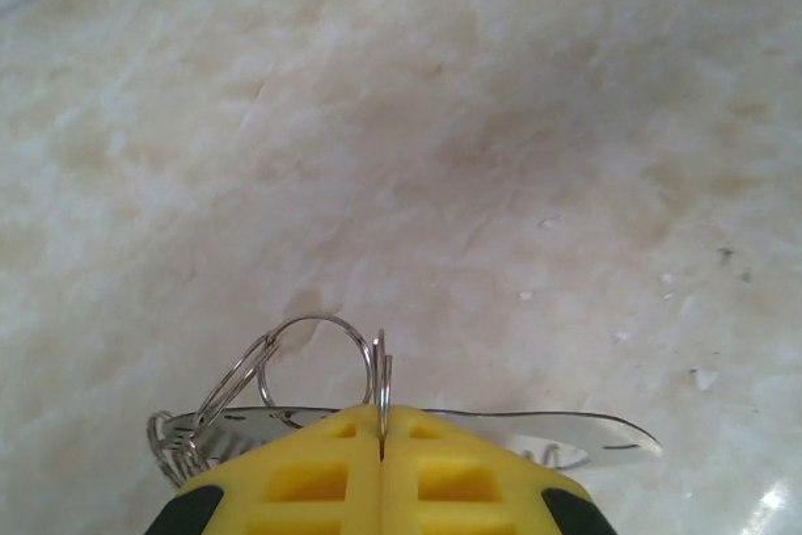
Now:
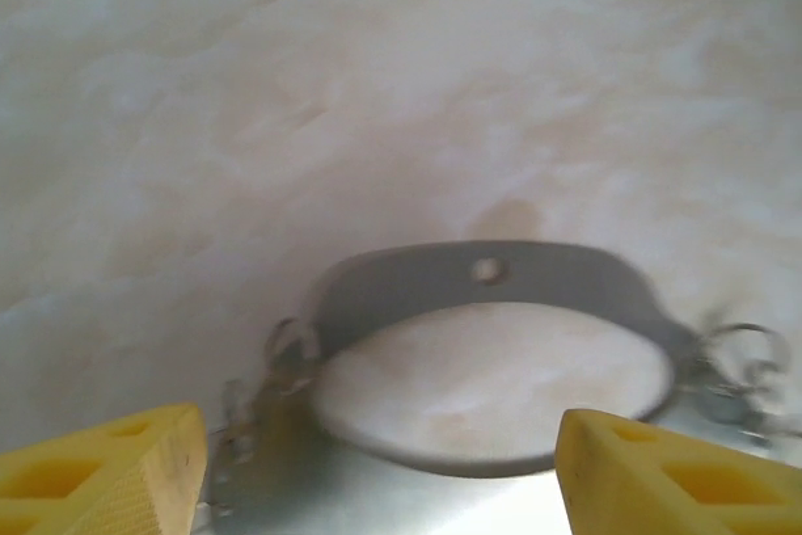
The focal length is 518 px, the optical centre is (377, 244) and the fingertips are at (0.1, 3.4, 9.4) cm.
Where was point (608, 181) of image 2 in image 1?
[354, 266]
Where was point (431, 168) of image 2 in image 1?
[257, 285]
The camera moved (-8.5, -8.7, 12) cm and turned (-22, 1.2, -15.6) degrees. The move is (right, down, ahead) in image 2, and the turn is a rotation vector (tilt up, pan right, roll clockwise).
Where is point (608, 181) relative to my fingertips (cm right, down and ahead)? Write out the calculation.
Match in image 1: (354, 266)
Lens distortion: small
Corrected for the turn = (354, 266) rotated by (22, -1.2, 15.6) degrees = (364, 53)
Disparity in x = 364 − 608 = -244 px
Pixels from centre = 364 − 377 = -13 px
Depth = (focal length × move right − pixels from centre × move ahead) ÷ disparity = (518 × (-8.5) − (-13) × 12) ÷ (-244) = (-4403 − (-156)) ÷ (-244) = -4247 ÷ (-244) = 17.4 cm
Right of the camera = (x − centre x) × depth ÷ focal length = (608 − 377) × 17.4 ÷ 518 = 7.8 cm
Down from the camera = (y − centre y) × depth ÷ focal length = (181 − 244) × 17.4 ÷ 518 = -2.1 cm
From the fingertips = (right, down, depth) − fingertips = (7.8, -2.1, 17.4) − (0.1, 3.4, 9.4) = (7.7, -5.5, 8.0) cm
If I closed now, would that point be between the fingertips? no
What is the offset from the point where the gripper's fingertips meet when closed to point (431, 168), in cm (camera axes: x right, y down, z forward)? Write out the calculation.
Match in image 1: (257, 285)
Lens distortion: small
Corrected for the turn = (257, 285) rotated by (22, -1.2, 15.6) degrees = (260, 44)
Disparity in x = 260 − 431 = -171 px
Pixels from centre = 260 − 377 = -117 px
Depth = (focal length × move right − pixels from centre × move ahead) ÷ disparity = (518 × (-8.5) − (-117) × 12) ÷ (-171) = (-4403 − (-1404)) ÷ (-171) = -2999 ÷ (-171) = 17.5 cm
Right of the camera = (x − centre x) × depth ÷ focal length = (431 − 377) × 17.5 ÷ 518 = 1.8 cm
Down from the camera = (y − centre y) × depth ÷ focal length = (168 − 244) × 17.5 ÷ 518 = -2.6 cm
From the fingertips = (right, down, depth) − fingertips = (1.8, -2.6, 17.5) − (0.1, 3.4, 9.4) = (1.7, -6.0, 8.1) cm
If I closed now, would that point be between the fingertips? no
